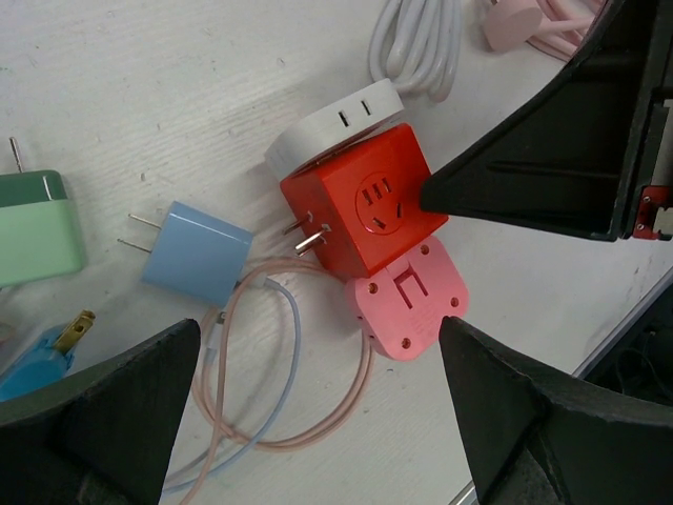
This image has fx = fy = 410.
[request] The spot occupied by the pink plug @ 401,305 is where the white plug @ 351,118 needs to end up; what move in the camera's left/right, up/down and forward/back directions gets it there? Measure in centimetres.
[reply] Right by 2.8 cm, down by 8.7 cm and forward by 4.4 cm.
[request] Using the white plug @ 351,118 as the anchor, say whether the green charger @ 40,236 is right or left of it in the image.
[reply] Left.
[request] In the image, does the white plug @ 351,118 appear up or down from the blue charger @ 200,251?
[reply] Up.
